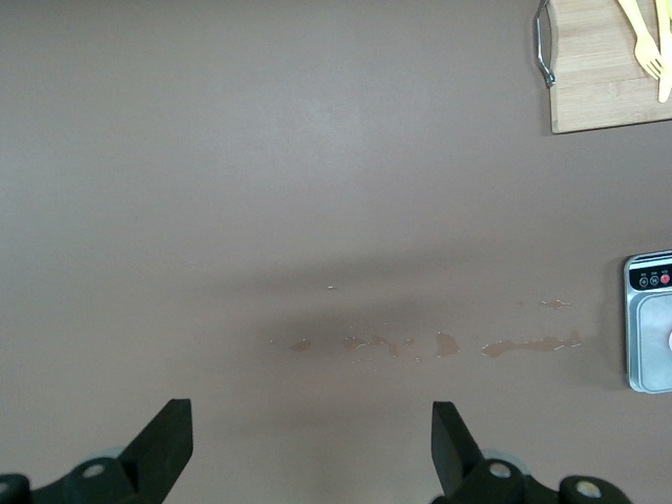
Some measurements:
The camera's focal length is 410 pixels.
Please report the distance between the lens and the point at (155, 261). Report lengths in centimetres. ~56.1 centimetres
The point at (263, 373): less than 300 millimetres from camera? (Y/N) N
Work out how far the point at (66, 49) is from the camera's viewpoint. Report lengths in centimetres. ~51.3 centimetres
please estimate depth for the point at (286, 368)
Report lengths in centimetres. ~59.0 centimetres
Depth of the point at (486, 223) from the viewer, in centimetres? ~55.6 centimetres
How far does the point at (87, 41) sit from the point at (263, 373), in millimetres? ~496 millimetres
